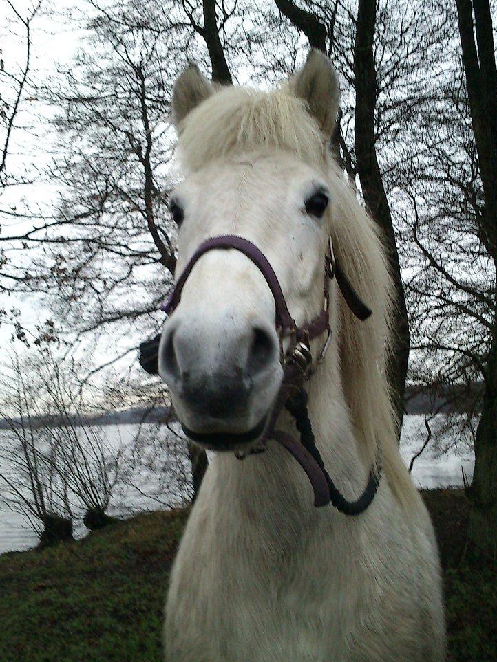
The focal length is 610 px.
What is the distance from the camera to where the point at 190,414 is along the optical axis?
1425 millimetres

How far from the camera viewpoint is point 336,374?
2277 mm

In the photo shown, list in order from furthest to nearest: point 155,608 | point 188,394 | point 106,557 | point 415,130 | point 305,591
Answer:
point 106,557 → point 415,130 → point 155,608 → point 305,591 → point 188,394

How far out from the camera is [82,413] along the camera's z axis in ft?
39.7

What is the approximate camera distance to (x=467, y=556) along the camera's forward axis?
6574mm

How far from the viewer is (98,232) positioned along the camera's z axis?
8575 mm

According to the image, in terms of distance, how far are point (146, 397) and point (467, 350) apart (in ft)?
25.7

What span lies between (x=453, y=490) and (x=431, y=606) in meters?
10.8

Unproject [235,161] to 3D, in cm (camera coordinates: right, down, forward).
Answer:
(-4, -55, 198)

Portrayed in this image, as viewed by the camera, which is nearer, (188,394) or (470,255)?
(188,394)

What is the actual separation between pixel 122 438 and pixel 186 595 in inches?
492

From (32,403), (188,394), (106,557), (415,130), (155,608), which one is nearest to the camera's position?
(188,394)

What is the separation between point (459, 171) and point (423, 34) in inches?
79.4

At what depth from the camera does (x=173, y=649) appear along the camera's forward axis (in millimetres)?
2417

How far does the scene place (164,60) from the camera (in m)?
10.1

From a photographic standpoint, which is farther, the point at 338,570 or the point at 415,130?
the point at 415,130

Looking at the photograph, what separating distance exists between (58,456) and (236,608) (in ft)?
37.3

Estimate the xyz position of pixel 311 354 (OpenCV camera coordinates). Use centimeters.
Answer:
(19, 7, 187)

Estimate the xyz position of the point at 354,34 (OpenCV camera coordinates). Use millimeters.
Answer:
(1430, -3999, 8162)

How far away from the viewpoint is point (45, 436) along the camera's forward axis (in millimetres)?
12597

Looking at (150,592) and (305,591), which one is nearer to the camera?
(305,591)

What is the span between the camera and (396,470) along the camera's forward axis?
8.74 ft

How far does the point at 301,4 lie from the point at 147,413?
799 centimetres
